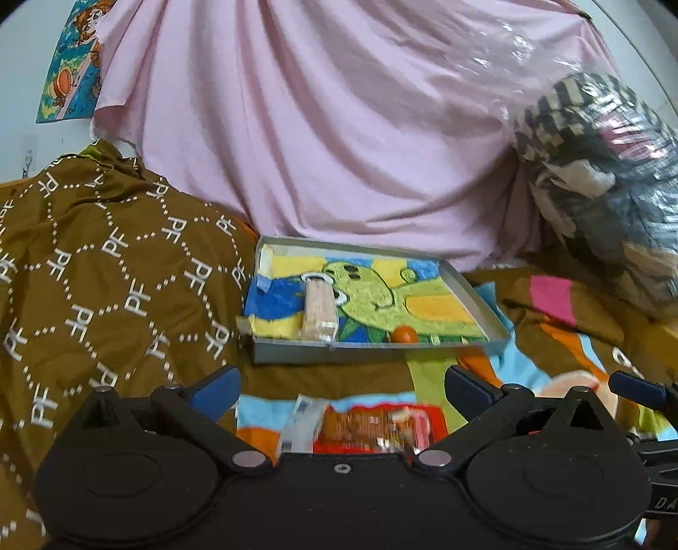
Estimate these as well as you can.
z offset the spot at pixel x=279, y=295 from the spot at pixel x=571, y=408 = 36.2 centimetres
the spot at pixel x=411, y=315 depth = 46.0 centimetres
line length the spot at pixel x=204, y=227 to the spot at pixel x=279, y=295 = 14.2 centimetres
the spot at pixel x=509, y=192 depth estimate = 63.7 centimetres
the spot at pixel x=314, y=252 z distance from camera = 53.6 centimetres
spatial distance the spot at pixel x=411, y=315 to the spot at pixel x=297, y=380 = 20.5 centimetres
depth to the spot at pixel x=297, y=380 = 33.4 centimetres
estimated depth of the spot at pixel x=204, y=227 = 34.2 centimetres
